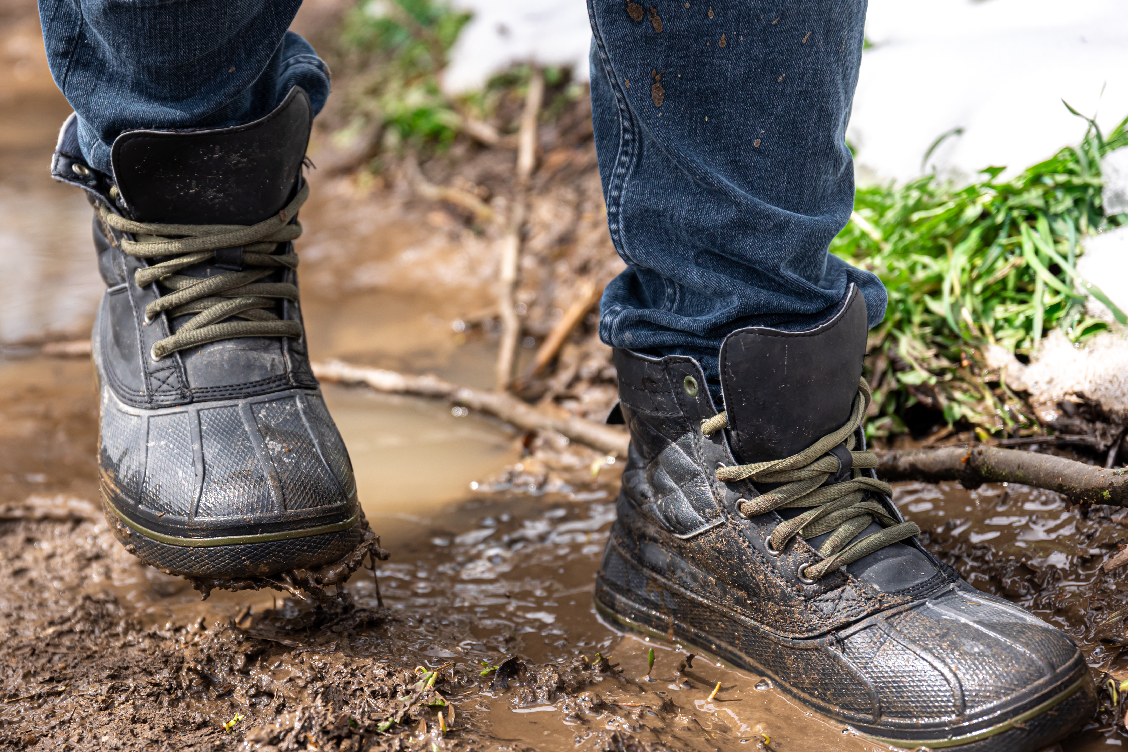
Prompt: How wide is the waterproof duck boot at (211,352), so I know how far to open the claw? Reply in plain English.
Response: The width across the waterproof duck boot at (211,352) works out to 3.8 inches.

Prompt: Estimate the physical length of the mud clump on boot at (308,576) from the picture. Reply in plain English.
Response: The actual length of the mud clump on boot at (308,576) is close to 3.3 inches.

